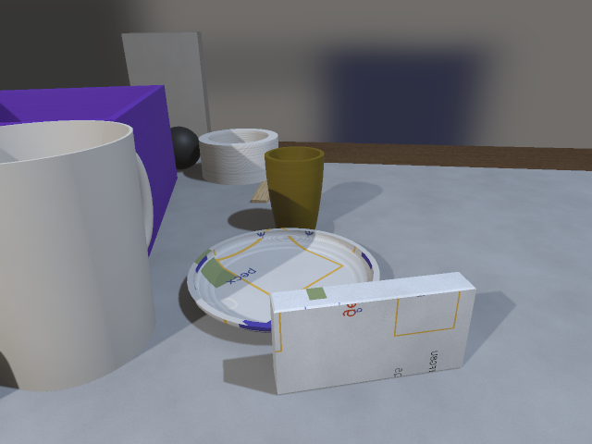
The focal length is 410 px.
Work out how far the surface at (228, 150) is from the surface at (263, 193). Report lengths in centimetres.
Approx. 7.1cm
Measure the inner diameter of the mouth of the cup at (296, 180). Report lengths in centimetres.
Approx. 4.4cm
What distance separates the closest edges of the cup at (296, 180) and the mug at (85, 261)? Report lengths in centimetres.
Approx. 10.1cm
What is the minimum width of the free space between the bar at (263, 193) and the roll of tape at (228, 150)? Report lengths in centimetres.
Approx. 0.6cm
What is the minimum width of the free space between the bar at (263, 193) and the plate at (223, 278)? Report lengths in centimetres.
Approx. 9.7cm
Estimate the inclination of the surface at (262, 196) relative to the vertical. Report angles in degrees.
Approx. 88°
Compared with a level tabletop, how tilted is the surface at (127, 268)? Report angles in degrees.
Approx. 87°
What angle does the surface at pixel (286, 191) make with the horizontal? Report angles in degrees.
Approx. 85°
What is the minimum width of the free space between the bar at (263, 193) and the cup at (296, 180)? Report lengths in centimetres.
Approx. 4.9cm
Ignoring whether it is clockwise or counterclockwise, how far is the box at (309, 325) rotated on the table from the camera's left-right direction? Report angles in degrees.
Approx. 10°
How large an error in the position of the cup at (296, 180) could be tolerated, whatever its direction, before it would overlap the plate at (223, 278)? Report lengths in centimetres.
Approx. 1.3cm
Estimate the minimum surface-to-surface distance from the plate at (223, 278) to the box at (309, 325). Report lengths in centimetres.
Approx. 1.6cm
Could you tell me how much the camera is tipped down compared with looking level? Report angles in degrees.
Approx. 24°
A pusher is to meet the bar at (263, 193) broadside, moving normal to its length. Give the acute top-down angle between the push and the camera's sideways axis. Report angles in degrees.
Approx. 7°
